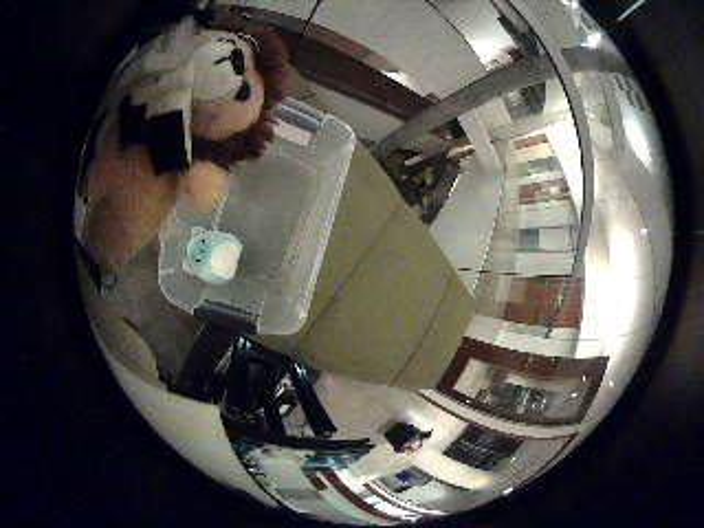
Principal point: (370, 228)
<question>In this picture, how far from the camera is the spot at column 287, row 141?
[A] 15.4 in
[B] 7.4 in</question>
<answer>A</answer>
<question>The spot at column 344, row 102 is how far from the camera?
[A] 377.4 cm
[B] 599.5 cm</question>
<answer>A</answer>
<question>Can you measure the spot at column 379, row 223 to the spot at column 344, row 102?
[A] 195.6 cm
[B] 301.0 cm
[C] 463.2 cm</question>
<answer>C</answer>
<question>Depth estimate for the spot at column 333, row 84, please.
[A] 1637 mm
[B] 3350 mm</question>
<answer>B</answer>
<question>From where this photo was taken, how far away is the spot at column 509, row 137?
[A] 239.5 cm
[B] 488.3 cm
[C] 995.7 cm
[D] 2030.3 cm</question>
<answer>B</answer>
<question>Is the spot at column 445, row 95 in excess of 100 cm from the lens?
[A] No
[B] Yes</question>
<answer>B</answer>
